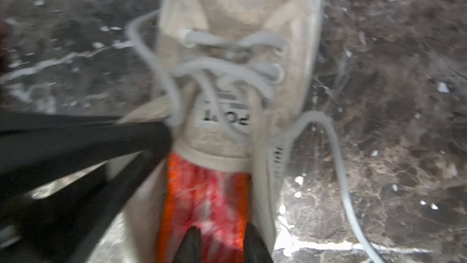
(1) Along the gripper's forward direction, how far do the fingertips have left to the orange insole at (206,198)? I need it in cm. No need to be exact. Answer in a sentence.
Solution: Along where the gripper points, the separation between its tips and the orange insole at (206,198) is 2 centimeters.
